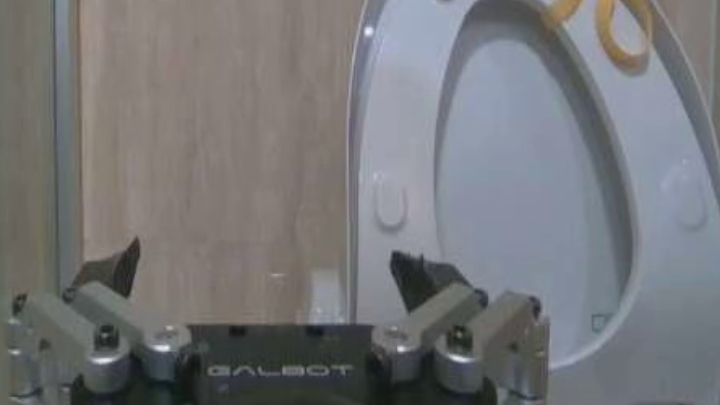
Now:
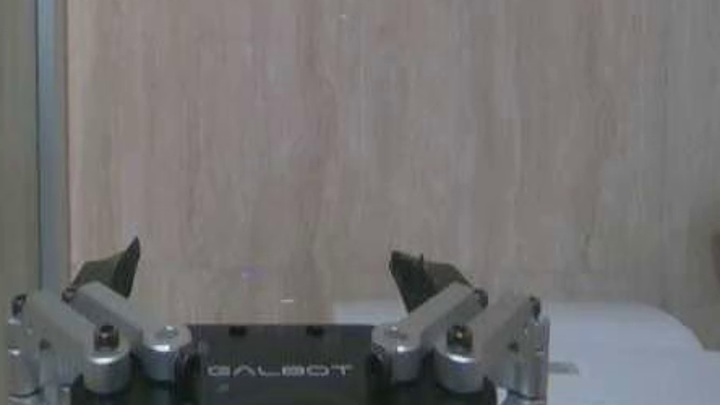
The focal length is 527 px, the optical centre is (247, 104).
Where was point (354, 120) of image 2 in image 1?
[331, 113]
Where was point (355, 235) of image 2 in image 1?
[333, 214]
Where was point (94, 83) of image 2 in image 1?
[104, 82]
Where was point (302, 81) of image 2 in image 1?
[286, 80]
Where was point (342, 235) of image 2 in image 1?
[321, 214]
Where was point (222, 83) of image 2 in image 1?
[216, 81]
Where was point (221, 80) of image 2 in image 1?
[215, 79]
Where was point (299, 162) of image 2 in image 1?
[283, 150]
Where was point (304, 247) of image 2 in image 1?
[288, 224]
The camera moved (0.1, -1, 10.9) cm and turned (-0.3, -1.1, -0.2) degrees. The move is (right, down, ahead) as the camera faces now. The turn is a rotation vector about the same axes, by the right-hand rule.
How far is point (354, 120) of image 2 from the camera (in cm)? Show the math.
Match in image 1: (331, 113)
Lens distortion: small
With the camera's turn undone = (331, 113) rotated by (0.3, 1.1, 0.2) degrees = (341, 111)
Parallax in x = 341 − 354 = -13 px
Pixels from centre = 341 − 247 = 94 px
Depth = (focal length × move right − pixels from centre × move ahead) ÷ parallax = (527 × 0.1 − 94 × 10.9) ÷ (-13) = (52.7 − 1024.6) ÷ (-13) = -971.9 ÷ (-13) = 74.8 cm
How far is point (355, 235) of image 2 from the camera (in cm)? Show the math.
Match in image 1: (333, 214)
Lens distortion: small, but non-square pixels can throw off triangulation
Depth by eye ≈ 75.1 cm
